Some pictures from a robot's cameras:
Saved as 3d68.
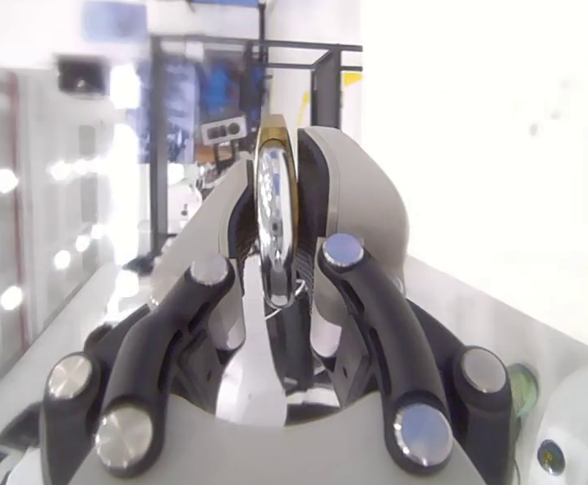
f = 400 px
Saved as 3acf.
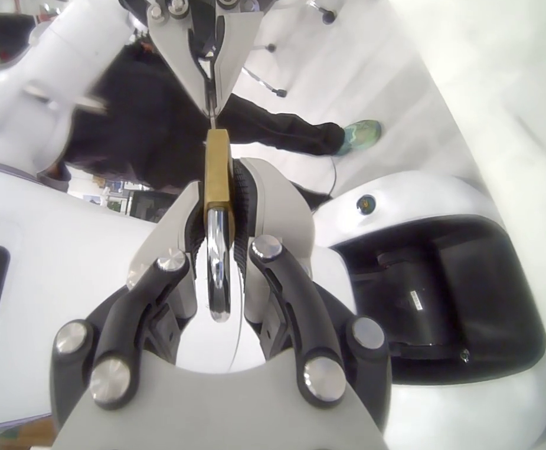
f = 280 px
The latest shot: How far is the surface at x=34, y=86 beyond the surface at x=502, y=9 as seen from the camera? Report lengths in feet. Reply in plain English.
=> by 0.2 feet
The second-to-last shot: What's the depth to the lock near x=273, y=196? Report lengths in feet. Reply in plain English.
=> I'd say 0.3 feet.
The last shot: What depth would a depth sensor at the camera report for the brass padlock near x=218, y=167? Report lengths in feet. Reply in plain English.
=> Looks like 0.3 feet.
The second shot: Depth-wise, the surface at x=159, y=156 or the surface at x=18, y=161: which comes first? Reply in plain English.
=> It looks like the surface at x=18, y=161 is nearer.
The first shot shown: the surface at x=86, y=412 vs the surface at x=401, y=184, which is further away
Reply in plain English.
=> Looks like the surface at x=401, y=184.
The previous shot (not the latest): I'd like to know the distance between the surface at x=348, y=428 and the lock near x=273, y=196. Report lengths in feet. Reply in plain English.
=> That's roughly 0.2 feet.
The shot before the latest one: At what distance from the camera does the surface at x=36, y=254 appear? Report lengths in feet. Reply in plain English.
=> 15.5 feet, roughly.
